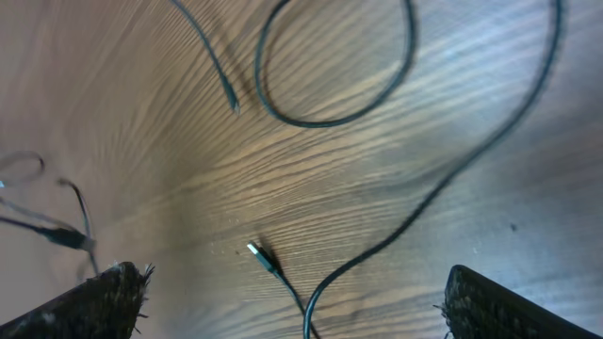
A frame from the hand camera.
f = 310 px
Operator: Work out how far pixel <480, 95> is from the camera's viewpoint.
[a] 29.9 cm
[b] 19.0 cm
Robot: b
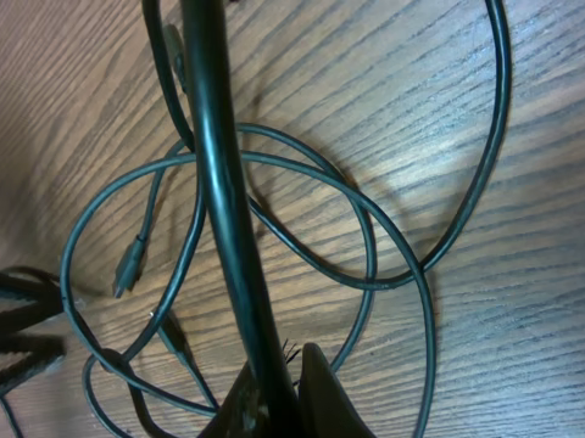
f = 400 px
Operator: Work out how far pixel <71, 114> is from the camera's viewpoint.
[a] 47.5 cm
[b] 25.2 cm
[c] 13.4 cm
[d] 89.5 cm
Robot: b
